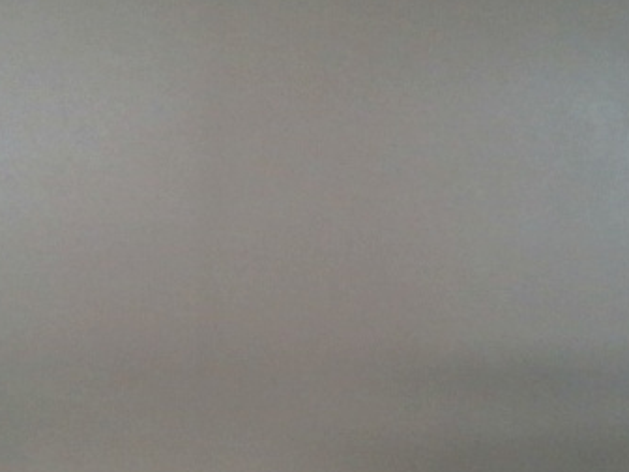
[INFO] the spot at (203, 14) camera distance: 0.54 meters
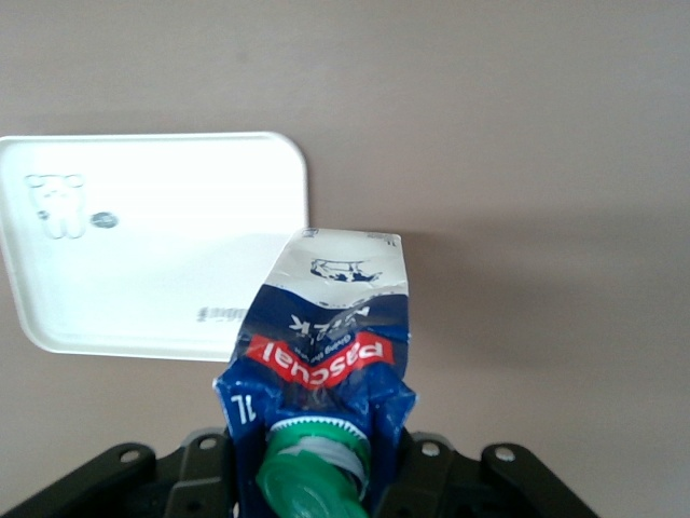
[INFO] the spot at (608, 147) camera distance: 0.33 meters
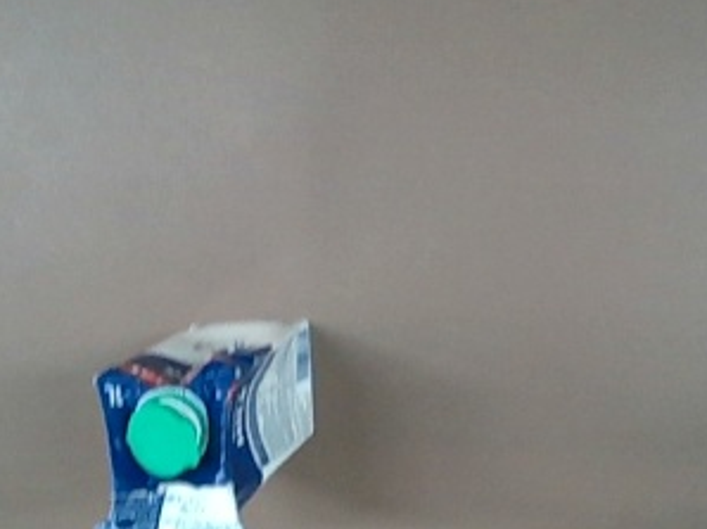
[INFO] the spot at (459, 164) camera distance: 0.55 meters
